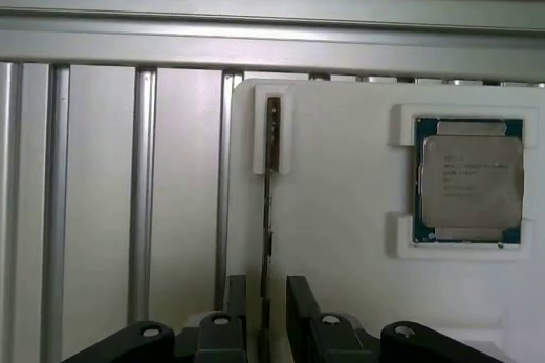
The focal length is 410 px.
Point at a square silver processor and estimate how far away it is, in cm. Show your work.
Location: (472, 175)
Opposite edges: (420, 186), (523, 186)
Apparent span = 523 − 420 = 103 px
True span ≈ 4.2 cm
Depth = focal length × true span / apparent span = 410 × 4.2 / 103 = 16.7 cm
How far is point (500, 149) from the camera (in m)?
0.167
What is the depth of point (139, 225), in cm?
18.9
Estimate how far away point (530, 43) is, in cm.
19.2
